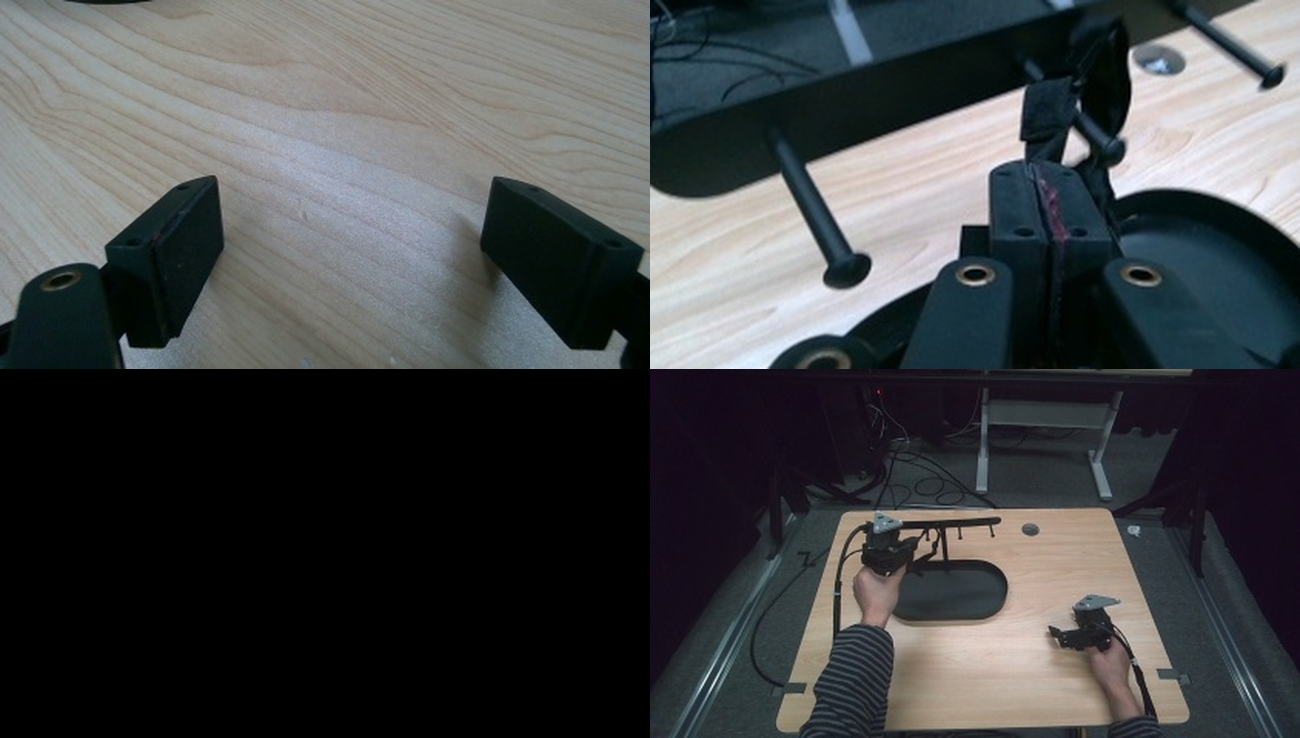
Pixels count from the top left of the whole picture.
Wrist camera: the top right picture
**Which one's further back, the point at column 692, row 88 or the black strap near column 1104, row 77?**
The farther one is the point at column 692, row 88.

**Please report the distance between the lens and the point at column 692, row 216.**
It's roughly 32.0 cm from the lens.

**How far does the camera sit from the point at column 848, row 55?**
Roughly 143.9 cm.

